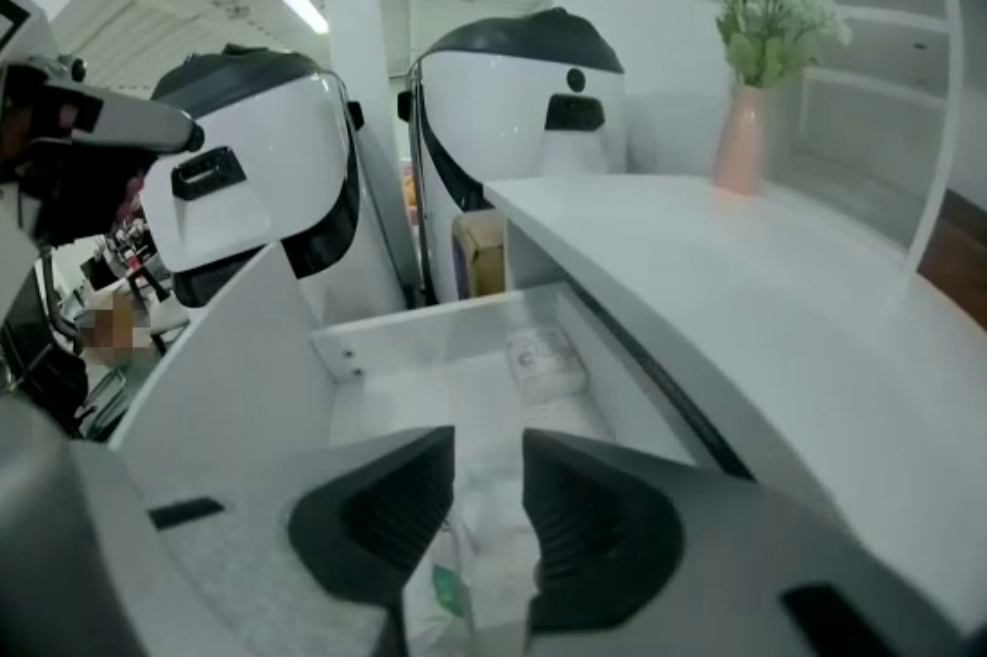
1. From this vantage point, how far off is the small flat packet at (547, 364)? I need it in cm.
It's 26.3 centimetres away.
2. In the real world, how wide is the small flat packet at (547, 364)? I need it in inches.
Around 2.7 inches across.
